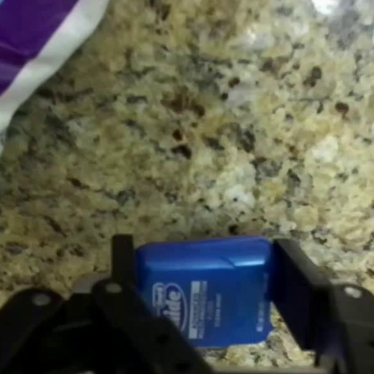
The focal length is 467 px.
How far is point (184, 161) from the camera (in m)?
0.183
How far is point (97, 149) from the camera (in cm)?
18.4
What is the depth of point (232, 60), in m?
0.166
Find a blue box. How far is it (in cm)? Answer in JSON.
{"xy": [210, 311], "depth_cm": 15.7}
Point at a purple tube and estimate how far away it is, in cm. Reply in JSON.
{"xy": [6, 69], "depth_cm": 14.7}
